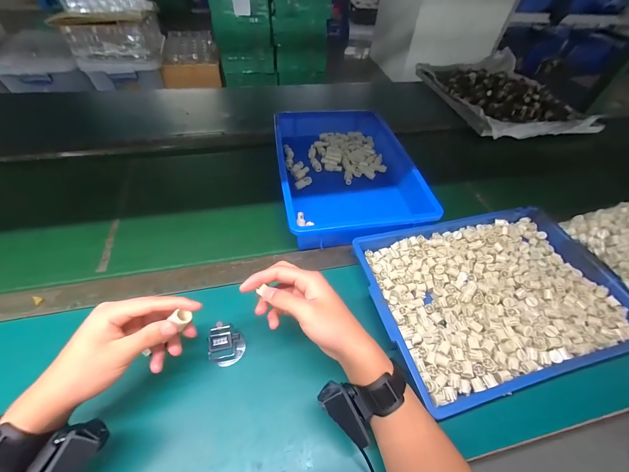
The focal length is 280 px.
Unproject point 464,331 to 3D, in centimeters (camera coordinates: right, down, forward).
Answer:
(22.7, 14.5, 42.3)

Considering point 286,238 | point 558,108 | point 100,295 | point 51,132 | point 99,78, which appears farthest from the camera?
point 99,78

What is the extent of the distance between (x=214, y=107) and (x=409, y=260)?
204.5 centimetres

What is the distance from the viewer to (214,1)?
5.565 ft

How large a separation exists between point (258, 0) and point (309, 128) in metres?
1.495

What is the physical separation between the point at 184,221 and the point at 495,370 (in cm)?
65.6

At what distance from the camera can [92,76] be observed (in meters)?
1.765

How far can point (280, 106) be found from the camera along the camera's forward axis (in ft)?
7.400

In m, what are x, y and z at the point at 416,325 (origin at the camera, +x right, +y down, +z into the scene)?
(0.156, 0.137, 0.425)

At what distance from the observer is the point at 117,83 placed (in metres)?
1.805

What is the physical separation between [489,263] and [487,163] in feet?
1.523

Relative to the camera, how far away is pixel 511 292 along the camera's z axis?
46.8cm

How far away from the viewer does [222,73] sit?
6.372ft

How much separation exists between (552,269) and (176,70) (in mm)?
2254

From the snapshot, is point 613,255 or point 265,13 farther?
point 265,13

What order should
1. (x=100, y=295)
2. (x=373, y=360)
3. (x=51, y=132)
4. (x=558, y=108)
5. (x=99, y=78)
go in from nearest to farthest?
(x=373, y=360)
(x=100, y=295)
(x=558, y=108)
(x=51, y=132)
(x=99, y=78)

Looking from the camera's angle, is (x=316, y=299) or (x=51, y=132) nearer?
(x=316, y=299)

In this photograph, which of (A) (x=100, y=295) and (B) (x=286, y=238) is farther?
(B) (x=286, y=238)

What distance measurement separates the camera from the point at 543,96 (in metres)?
0.901

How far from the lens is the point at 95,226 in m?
0.731

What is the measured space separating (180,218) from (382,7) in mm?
2558

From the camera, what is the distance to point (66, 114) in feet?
5.469

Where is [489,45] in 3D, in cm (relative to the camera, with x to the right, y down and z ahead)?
(129.6, -141.8, 206.7)
